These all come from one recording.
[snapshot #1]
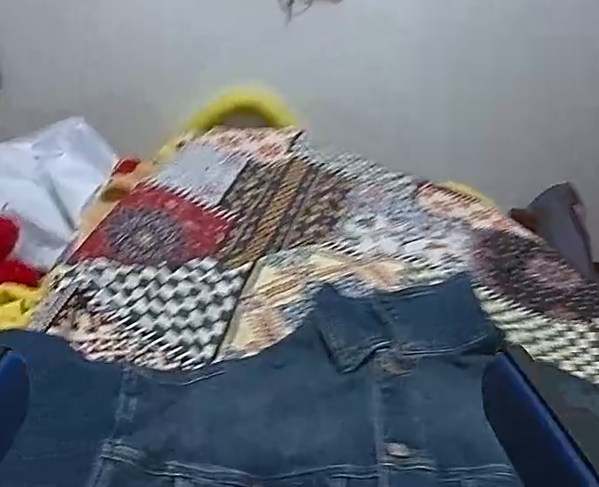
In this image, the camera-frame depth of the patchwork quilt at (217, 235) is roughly 770 millimeters.
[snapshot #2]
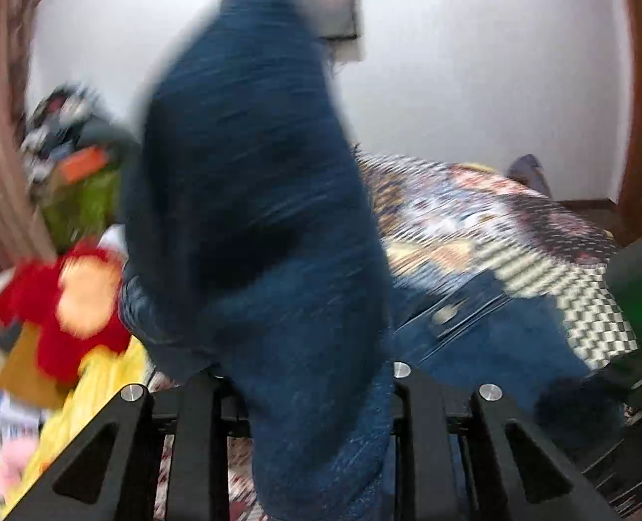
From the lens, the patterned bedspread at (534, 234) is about 411 millimeters away.
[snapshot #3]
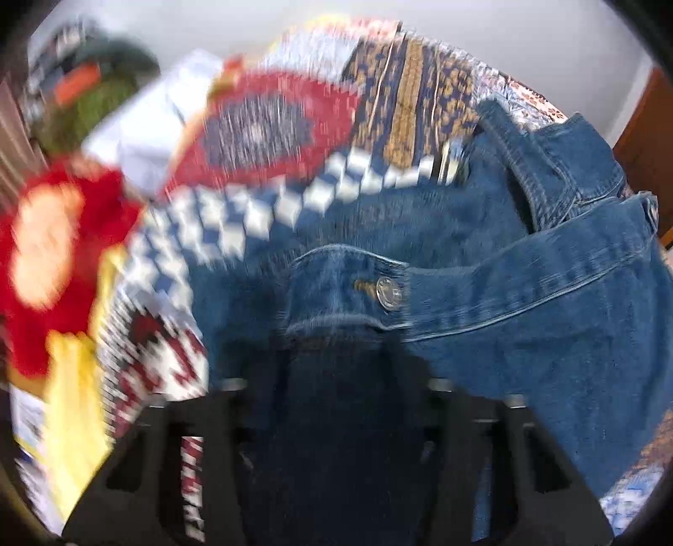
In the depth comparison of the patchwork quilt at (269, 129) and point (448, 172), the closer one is point (448, 172).
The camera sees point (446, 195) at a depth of 139 millimeters.
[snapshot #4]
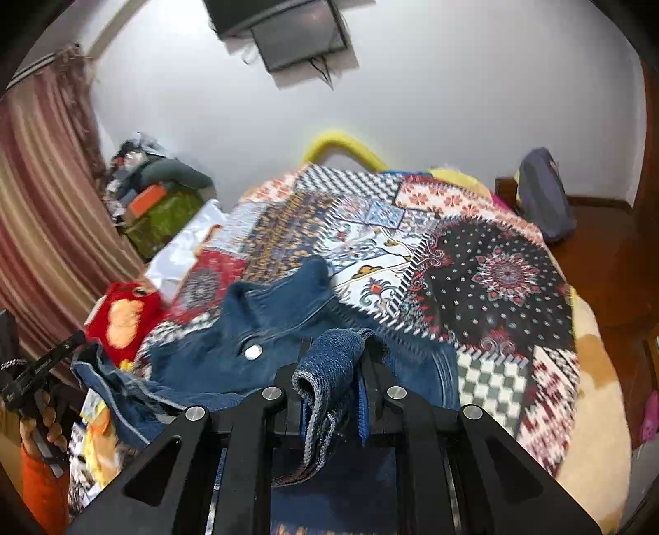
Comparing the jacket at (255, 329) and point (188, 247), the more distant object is point (188, 247).
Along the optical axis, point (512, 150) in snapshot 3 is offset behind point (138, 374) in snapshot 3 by 34 millimeters.
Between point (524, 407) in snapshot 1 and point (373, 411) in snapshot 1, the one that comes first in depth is point (524, 407) in snapshot 1.
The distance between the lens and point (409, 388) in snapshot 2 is 79 millimeters.
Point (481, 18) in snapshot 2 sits 950 millimeters from the camera.
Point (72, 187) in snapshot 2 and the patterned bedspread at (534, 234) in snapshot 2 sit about 1589 millimeters from each other.
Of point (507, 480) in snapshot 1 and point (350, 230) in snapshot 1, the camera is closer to point (507, 480) in snapshot 1.
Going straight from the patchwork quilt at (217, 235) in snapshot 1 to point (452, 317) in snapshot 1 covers 364 millimeters.
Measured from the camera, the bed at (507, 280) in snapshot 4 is 288 millimeters away.
